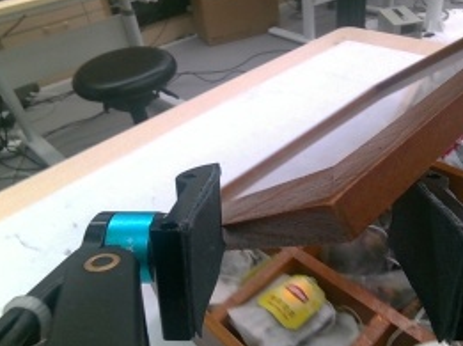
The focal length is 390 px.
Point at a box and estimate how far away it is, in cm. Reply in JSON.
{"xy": [235, 4], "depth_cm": 239.6}
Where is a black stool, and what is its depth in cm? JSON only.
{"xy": [119, 78], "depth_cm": 109.0}
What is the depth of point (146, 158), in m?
0.413
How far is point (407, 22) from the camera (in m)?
1.888
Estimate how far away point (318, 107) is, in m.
0.464
